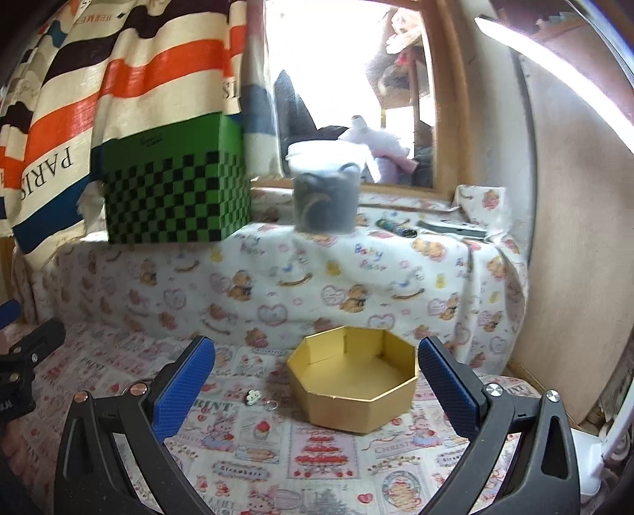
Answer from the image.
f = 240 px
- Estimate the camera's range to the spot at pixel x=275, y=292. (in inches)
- Somewhere near 10.7 in.
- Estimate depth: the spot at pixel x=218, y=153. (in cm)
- I'd estimate 20.3 cm.
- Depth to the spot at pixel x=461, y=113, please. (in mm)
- Its depth is about 333 mm.
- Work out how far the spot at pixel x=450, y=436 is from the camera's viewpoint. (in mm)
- Roughly 155 mm.
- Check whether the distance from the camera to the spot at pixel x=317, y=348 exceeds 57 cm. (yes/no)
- no
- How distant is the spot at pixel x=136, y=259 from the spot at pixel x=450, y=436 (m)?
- I get 0.404 m.
